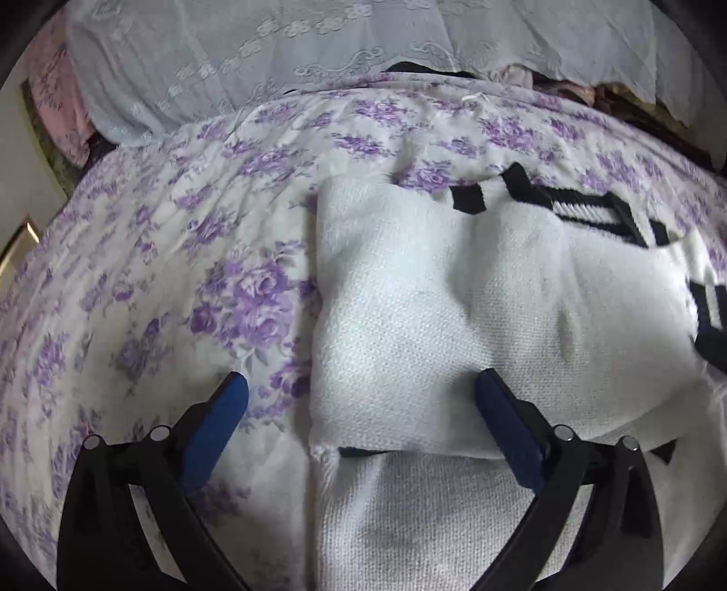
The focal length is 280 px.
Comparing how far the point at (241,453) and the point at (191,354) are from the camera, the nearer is the point at (241,453).
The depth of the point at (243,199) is 192 mm.
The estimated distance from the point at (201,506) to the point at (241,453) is 32 mm.
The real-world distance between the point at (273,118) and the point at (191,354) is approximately 330 mm.
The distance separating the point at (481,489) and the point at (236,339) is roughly 120 mm.
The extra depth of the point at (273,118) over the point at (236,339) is 186 mm.
